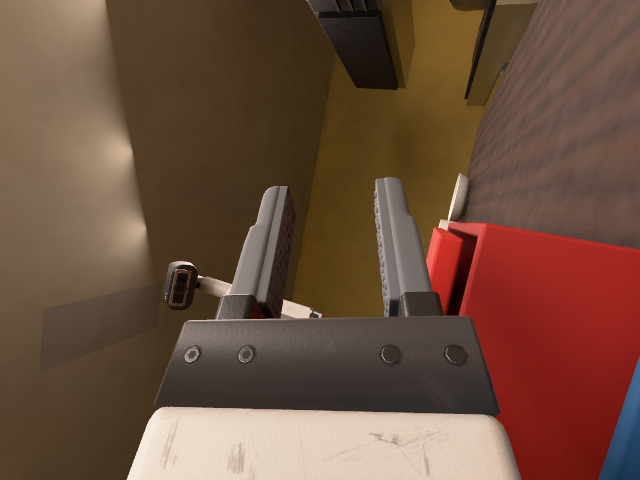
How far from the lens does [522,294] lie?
0.140 metres

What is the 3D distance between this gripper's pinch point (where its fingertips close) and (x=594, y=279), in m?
0.118

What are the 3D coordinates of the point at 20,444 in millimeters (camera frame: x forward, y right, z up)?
(1945, -1921, -1312)

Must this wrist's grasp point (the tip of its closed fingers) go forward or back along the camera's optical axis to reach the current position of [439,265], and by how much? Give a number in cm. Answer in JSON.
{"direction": "forward", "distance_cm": 3.3}

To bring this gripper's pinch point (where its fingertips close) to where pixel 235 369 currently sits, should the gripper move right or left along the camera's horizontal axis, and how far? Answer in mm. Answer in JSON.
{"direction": "left", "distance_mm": 24}

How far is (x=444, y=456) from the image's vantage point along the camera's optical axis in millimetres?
51

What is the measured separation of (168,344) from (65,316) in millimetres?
1101

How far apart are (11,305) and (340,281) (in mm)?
4265

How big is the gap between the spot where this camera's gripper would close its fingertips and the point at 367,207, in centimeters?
514.0

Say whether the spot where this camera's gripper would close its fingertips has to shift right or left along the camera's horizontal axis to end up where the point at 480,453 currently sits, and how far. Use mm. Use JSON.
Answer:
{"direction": "right", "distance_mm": 21}

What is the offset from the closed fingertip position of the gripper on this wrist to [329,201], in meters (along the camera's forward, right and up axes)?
(5.275, 0.164, 0.668)

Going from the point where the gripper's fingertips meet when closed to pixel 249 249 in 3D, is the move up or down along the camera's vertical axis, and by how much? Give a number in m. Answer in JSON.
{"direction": "down", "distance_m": 0.021}

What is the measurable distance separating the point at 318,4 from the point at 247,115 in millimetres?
1618

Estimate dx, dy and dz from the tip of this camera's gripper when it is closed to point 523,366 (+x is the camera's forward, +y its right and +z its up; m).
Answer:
(0.013, 0.090, -0.077)

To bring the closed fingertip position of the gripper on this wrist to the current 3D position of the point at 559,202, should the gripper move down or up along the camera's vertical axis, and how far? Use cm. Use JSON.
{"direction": "up", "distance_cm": 2.2}

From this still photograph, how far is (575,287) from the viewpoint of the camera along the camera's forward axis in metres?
0.133

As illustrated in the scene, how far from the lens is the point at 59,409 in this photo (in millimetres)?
2128

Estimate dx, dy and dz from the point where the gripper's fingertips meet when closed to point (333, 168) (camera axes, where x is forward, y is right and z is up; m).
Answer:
(5.216, 0.232, 1.242)

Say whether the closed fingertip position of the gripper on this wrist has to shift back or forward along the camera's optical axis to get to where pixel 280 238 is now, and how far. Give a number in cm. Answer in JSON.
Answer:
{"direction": "back", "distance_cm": 2.1}

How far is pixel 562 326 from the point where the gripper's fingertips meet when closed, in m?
0.118
